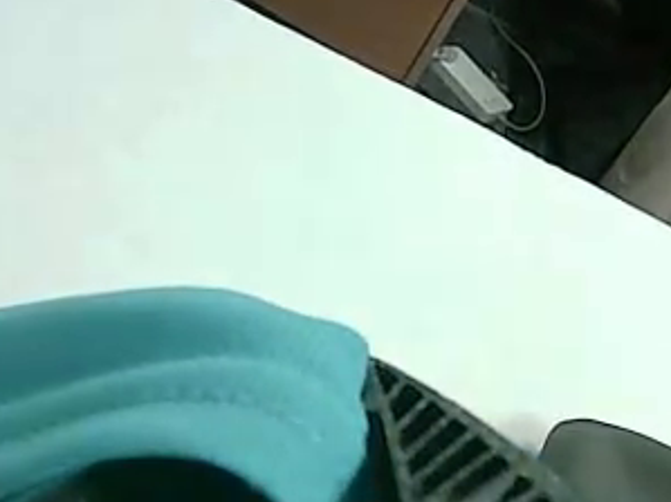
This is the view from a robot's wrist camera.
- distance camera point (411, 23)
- around 1.185 m
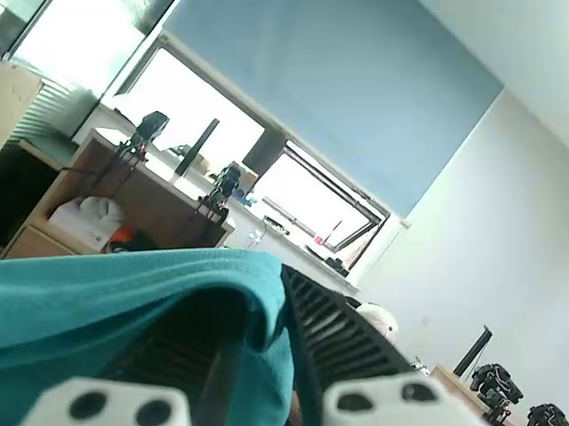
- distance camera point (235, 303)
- around 0.113 m
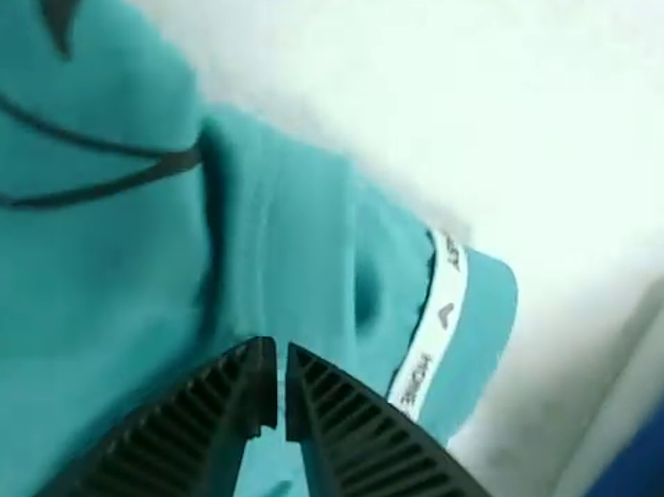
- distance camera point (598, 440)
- around 0.176 m
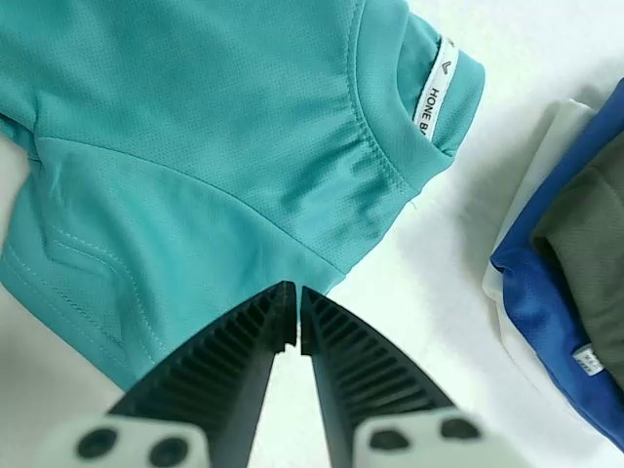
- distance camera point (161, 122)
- around 0.186 m
